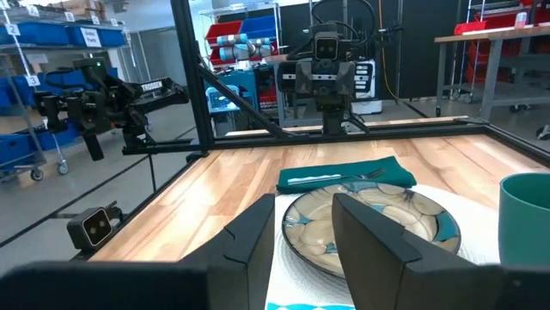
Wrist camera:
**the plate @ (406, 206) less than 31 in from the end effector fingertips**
Yes.

